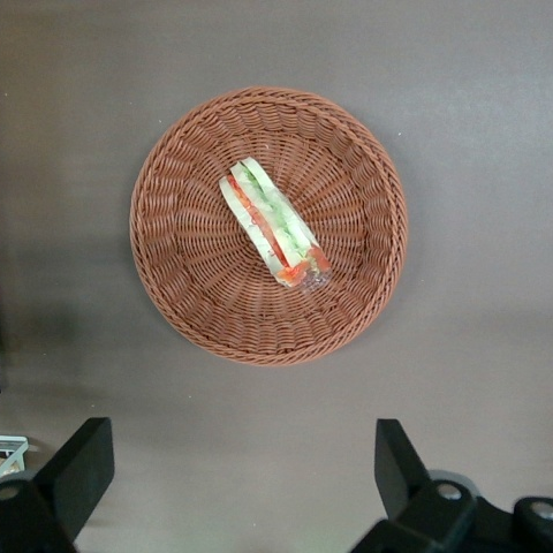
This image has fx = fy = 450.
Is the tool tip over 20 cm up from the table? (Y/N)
Y.
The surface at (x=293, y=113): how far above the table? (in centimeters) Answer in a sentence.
Its height is 4 cm.
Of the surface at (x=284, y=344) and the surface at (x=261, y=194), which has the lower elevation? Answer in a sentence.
It's the surface at (x=284, y=344).
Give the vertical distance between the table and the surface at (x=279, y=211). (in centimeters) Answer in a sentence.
It's 9 cm up.
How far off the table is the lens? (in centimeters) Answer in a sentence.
The camera is at 52 cm.
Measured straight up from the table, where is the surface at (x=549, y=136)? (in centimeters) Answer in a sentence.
Its height is 0 cm.
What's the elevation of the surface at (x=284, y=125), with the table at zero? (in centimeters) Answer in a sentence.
It's 2 cm up.
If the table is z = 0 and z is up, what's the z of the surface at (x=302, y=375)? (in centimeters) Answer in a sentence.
It's 0 cm up.
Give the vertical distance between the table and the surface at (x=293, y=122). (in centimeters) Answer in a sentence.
It's 3 cm up.
